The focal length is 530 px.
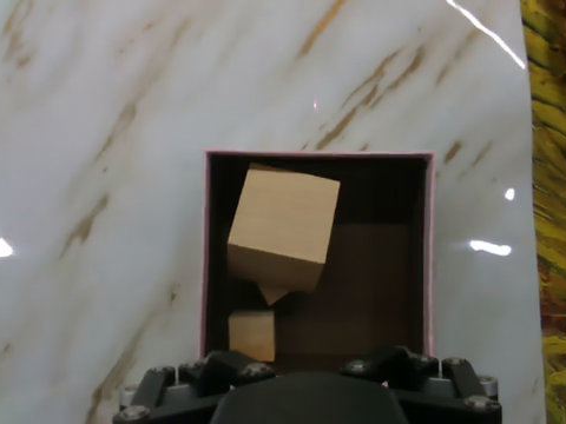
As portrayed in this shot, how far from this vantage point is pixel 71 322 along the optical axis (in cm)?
40.0

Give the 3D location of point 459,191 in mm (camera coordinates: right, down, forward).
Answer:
(133, -16, 395)

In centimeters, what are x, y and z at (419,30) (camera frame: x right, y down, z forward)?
(10.3, -13.8, 39.8)

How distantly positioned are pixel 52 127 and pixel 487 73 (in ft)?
1.070

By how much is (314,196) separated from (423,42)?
160 millimetres

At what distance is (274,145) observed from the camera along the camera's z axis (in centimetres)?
39.9

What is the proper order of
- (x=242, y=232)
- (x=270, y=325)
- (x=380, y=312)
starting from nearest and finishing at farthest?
(x=242, y=232), (x=270, y=325), (x=380, y=312)

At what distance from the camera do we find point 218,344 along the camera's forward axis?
1.267 ft

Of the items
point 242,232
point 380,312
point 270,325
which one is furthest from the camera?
point 380,312

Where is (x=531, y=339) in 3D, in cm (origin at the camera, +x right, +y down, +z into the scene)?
(18.6, 9.6, 39.1)

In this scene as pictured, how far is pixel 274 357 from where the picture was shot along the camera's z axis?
39.0 cm

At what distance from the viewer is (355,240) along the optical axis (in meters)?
0.394

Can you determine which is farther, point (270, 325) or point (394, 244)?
point (394, 244)

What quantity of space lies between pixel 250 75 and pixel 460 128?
6.43 inches

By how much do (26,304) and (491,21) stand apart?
403mm

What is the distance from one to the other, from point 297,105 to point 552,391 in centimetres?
28.7

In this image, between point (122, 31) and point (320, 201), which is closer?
point (320, 201)

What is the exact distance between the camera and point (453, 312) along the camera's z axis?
393 millimetres

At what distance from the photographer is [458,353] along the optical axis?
0.392 metres

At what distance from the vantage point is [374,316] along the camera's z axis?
39.2 centimetres

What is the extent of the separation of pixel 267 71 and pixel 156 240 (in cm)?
15.1

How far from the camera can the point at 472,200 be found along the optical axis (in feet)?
1.293

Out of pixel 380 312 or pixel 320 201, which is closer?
pixel 320 201
